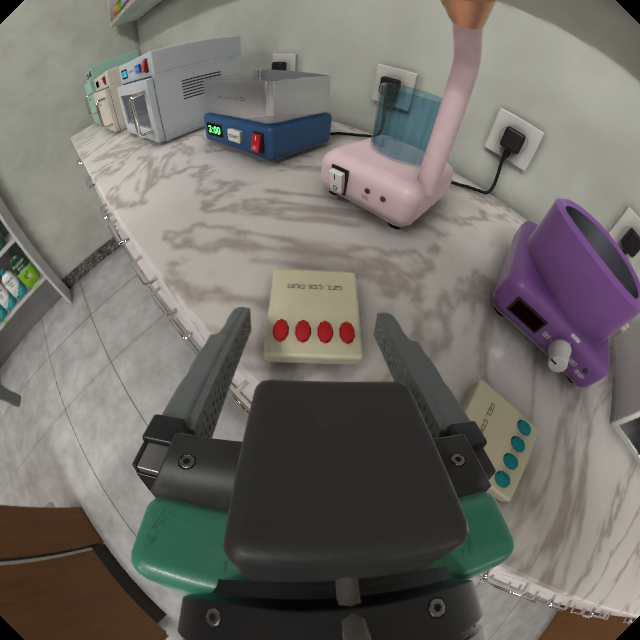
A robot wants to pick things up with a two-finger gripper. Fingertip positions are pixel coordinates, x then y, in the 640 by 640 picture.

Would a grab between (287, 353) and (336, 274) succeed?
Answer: No

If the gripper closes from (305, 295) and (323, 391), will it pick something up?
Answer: No

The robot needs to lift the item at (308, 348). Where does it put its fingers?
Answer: [[257, 313], [369, 317]]

